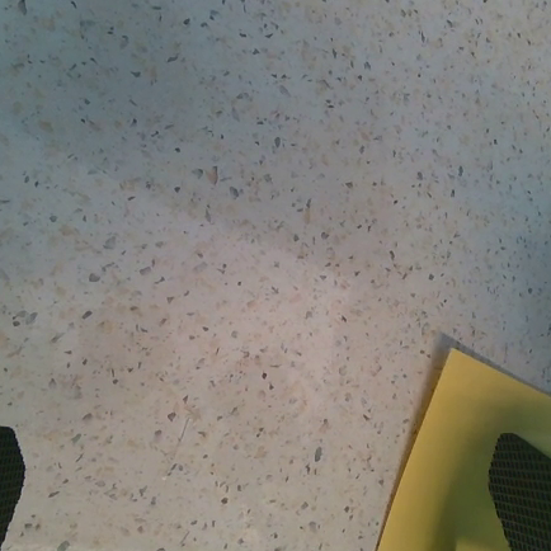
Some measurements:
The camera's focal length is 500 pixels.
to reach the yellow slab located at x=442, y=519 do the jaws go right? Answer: Yes.
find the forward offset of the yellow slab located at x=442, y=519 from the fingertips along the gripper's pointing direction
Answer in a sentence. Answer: Ignoring sideways offset, the yellow slab located at x=442, y=519 is ahead of the fingertips along the gripper's axis by 3.3 inches.
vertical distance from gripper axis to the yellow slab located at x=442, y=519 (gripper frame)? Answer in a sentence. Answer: In end-effector coordinates, the vertical delta from the gripper's pointing axis to the yellow slab located at x=442, y=519 is 5.3 inches down.
